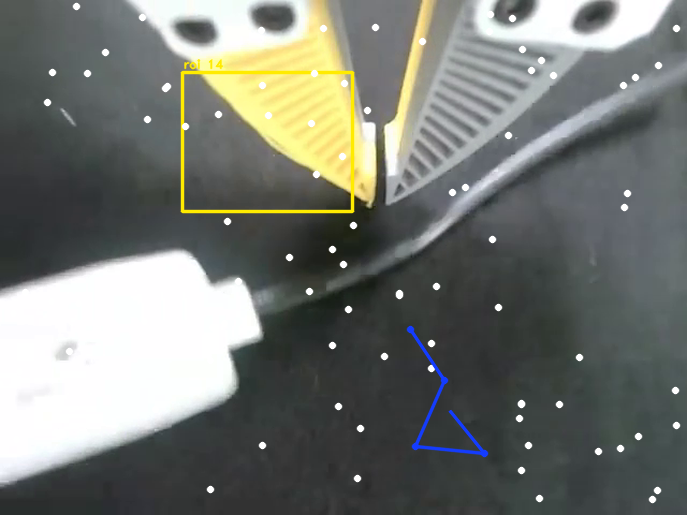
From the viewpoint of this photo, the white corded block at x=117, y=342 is 9.4 cm away.
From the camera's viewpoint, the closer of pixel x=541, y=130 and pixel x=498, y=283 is pixel x=498, y=283.
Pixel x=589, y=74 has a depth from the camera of 15.8 cm.
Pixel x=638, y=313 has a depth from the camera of 12.5 cm.
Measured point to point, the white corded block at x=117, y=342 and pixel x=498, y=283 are 8.9 cm apart.
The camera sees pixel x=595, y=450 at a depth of 11.0 cm.
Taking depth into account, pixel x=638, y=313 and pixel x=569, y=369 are 2.5 cm apart.
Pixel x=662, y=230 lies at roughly 13.6 cm from the camera.
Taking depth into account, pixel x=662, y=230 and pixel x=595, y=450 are 6.6 cm apart.
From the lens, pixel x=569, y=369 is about 11.8 cm away.
